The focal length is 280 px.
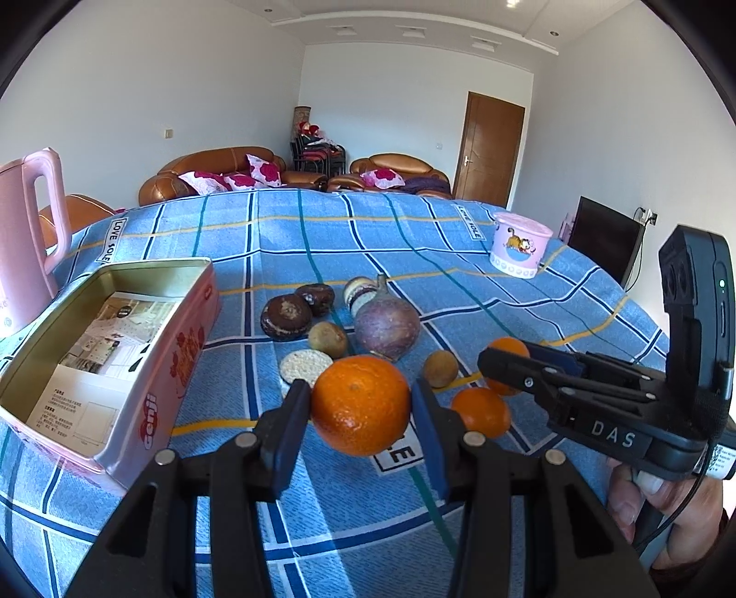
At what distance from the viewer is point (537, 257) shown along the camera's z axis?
1.201ft

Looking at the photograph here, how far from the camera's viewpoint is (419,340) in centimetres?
23.4

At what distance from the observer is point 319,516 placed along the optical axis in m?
0.11

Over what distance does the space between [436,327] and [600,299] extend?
303 millimetres

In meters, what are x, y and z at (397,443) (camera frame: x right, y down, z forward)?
(0.022, 0.075, 0.151)

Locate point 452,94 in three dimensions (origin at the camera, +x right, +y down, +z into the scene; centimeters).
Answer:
(134.1, -321.2, 299.4)

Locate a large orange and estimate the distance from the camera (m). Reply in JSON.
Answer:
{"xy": [361, 405], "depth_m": 0.105}

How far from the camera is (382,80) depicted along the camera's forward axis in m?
3.09

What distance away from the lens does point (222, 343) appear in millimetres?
202

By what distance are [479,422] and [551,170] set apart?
151.81 inches

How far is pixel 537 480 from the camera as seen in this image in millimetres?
57

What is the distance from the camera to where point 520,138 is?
10.120ft

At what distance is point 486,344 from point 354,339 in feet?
0.39

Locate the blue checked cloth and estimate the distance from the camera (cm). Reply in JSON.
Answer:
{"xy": [483, 285], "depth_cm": 33.1}

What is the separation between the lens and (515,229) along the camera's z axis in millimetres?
355

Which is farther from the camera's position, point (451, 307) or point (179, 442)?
point (451, 307)

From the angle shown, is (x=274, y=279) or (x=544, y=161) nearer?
(x=274, y=279)

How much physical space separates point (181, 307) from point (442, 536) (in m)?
0.21

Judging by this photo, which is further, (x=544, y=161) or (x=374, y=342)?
(x=544, y=161)
